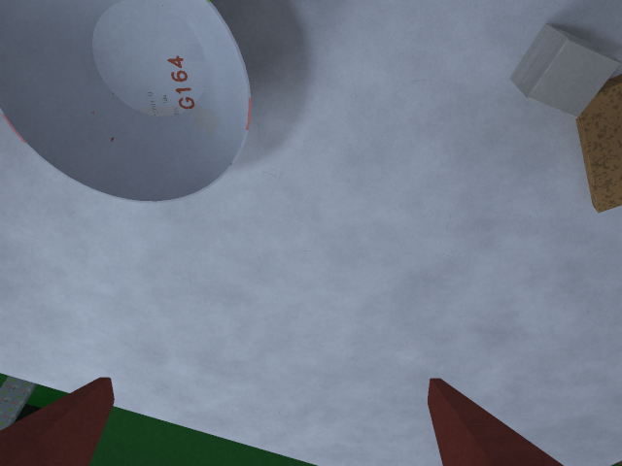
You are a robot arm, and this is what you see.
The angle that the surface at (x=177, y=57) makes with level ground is 0 degrees.
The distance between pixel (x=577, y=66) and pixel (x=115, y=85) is 28.8 centimetres.
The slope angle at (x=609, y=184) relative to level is 0 degrees.
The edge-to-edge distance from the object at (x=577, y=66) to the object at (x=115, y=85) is 16.0 centimetres.
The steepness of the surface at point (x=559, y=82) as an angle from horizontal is 0 degrees.
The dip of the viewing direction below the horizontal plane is 52 degrees.
